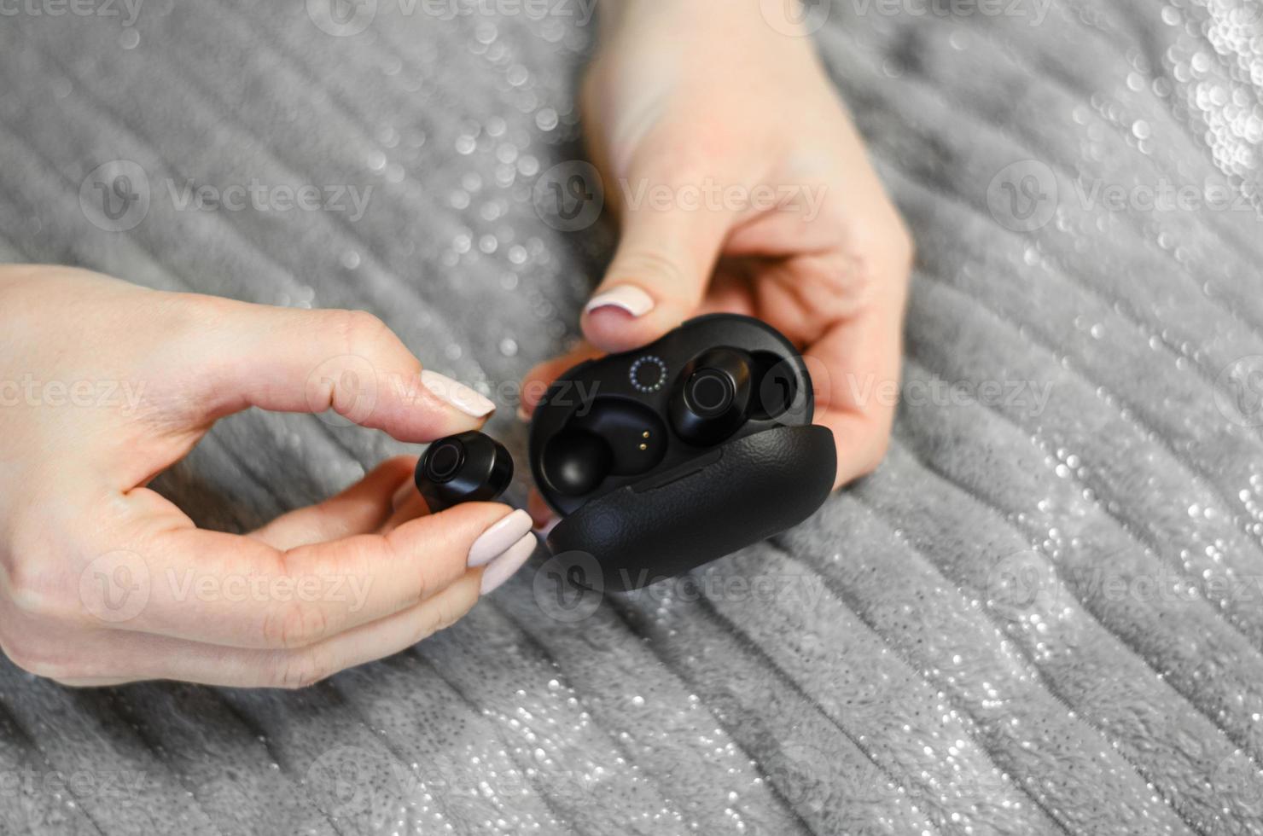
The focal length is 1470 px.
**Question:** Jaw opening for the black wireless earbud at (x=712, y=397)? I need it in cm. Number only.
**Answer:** 1.6

